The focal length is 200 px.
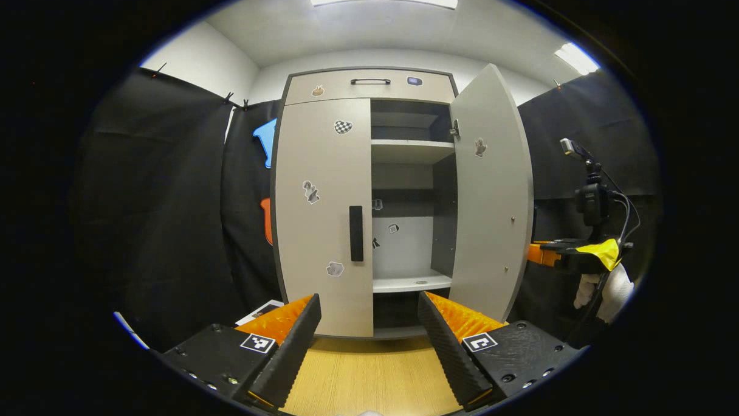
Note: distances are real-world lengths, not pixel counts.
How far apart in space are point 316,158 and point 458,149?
1.194ft

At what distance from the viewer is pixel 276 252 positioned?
0.466 meters

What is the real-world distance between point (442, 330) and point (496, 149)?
0.337 m

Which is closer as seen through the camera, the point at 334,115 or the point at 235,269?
the point at 334,115

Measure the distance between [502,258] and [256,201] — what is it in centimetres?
106.4

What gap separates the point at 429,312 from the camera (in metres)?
0.112

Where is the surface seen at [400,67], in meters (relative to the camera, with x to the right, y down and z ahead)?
(0.092, -0.498, 0.449)

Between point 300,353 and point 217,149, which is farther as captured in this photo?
point 217,149

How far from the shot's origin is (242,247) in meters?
0.882

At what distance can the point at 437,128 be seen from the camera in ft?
1.976

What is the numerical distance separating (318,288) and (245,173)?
83.5 cm

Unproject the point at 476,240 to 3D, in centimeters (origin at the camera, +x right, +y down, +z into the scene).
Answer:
(23.3, 7.9, 37.2)

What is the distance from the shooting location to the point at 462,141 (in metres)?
0.418

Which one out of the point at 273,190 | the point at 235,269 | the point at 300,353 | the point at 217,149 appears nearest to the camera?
the point at 300,353

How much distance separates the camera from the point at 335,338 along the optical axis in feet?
1.600

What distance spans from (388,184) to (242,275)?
38.78 inches

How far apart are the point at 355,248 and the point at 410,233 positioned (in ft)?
1.267

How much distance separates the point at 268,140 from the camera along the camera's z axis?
92.4 centimetres

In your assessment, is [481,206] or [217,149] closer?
[481,206]

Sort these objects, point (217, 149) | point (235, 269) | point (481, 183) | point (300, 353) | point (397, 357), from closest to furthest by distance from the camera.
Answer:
point (300, 353), point (481, 183), point (397, 357), point (217, 149), point (235, 269)

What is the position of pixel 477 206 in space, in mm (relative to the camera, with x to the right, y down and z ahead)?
(231, -5, 369)

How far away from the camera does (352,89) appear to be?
0.456 m

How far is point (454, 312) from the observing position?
3.88 inches
